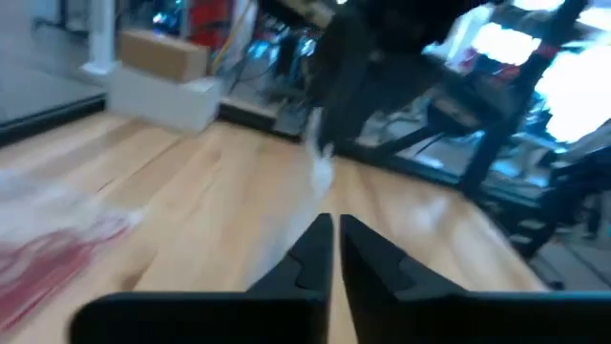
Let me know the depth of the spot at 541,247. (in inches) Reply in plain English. Maybe 28.2 inches.
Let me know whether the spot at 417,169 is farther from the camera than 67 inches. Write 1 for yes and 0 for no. 0
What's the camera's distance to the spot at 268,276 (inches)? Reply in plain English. I'd say 2.5 inches.
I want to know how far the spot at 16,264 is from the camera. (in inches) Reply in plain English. I'd estimate 9.2 inches.
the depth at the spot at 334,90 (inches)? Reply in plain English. Somewhere near 7.3 inches.
